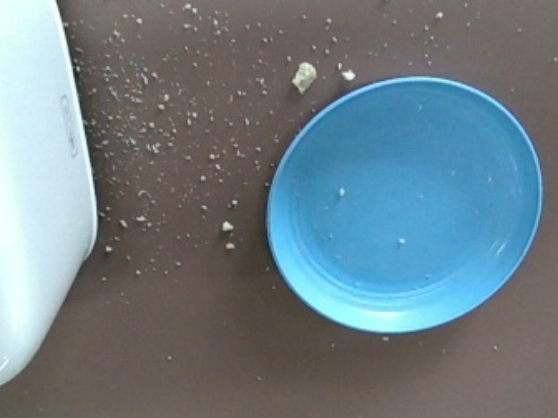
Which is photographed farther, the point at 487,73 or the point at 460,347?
the point at 460,347

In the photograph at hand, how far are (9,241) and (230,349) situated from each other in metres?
0.252

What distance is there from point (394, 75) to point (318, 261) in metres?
0.146

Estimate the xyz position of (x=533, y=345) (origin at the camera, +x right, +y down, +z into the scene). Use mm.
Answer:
(218, 117, 537)

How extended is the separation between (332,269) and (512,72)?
191mm

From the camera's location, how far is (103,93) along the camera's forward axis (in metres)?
0.429

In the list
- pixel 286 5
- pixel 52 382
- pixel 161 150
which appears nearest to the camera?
pixel 286 5

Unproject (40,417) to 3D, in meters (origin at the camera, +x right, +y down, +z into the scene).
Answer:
(-0.197, 0.172, 0.532)

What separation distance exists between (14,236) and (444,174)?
0.957ft

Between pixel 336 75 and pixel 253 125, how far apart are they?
0.215ft

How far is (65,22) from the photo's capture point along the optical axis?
0.410 metres

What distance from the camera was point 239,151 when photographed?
1.481 feet

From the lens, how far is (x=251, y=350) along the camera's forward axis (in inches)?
20.45

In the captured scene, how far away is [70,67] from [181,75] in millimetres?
69

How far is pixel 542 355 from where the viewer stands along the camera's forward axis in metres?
0.541

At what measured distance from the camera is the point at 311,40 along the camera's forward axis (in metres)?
0.424

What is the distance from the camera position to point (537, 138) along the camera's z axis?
0.461 metres

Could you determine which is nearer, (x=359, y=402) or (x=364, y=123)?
(x=364, y=123)

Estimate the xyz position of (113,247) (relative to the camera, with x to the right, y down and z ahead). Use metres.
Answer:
(-0.120, 0.029, 0.475)

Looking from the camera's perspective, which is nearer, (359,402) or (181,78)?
(181,78)

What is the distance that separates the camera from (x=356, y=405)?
55.0 centimetres

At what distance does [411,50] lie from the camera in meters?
0.431

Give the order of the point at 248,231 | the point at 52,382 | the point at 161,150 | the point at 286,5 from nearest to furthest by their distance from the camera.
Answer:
1. the point at 286,5
2. the point at 161,150
3. the point at 248,231
4. the point at 52,382
